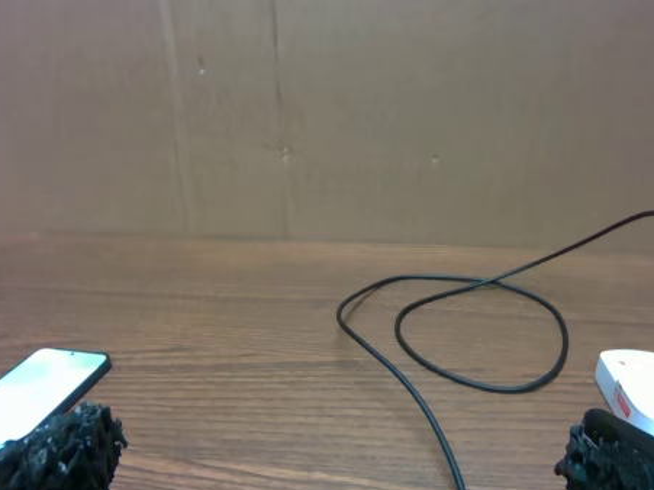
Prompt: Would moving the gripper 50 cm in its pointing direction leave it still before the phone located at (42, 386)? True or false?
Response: False

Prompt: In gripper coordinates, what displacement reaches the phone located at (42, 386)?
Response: Left by 24.7 cm, down by 17.6 cm, forward by 22.3 cm

